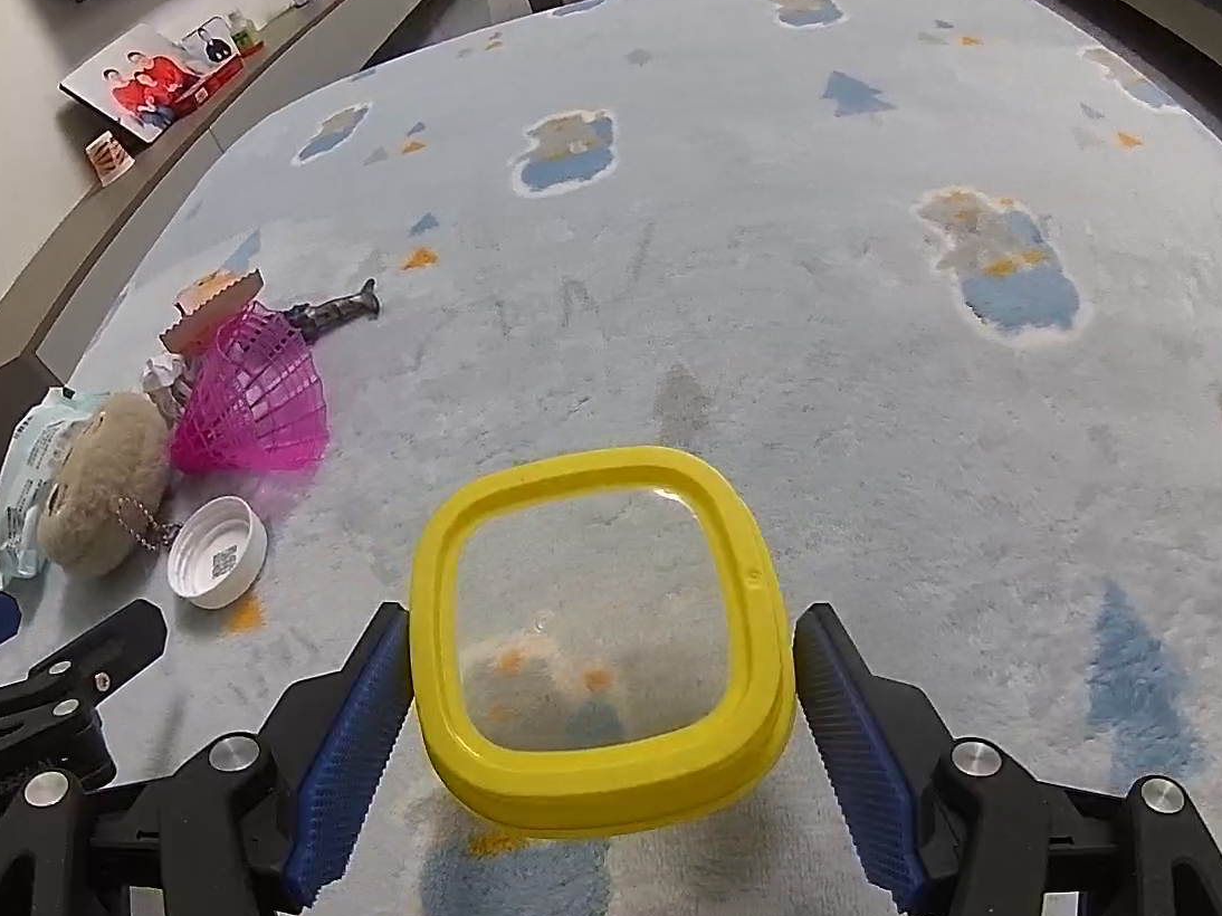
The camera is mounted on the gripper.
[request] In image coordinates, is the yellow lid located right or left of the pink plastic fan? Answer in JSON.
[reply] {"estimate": "right"}
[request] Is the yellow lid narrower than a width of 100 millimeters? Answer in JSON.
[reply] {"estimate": true}
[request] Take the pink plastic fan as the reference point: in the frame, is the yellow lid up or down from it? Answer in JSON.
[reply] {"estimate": "down"}
